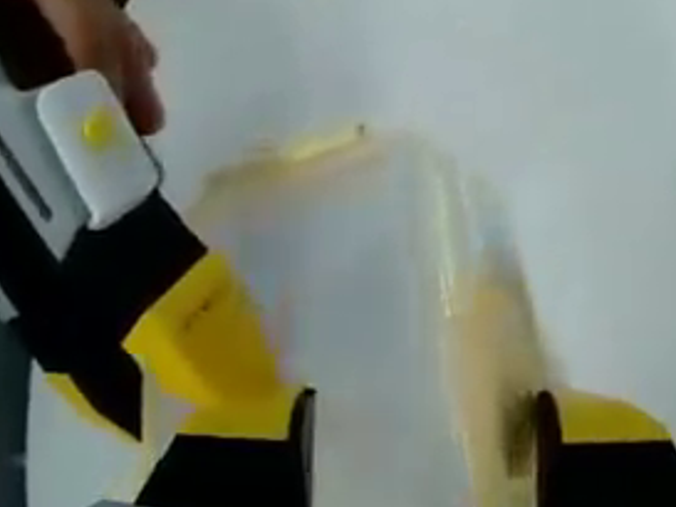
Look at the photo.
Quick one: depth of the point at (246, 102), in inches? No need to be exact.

~12in

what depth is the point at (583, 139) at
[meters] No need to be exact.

~0.20m

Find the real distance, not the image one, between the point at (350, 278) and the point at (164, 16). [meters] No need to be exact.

~0.34m

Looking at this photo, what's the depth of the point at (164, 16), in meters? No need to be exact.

~0.43m

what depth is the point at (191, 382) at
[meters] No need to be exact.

~0.11m

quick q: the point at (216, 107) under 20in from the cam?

yes

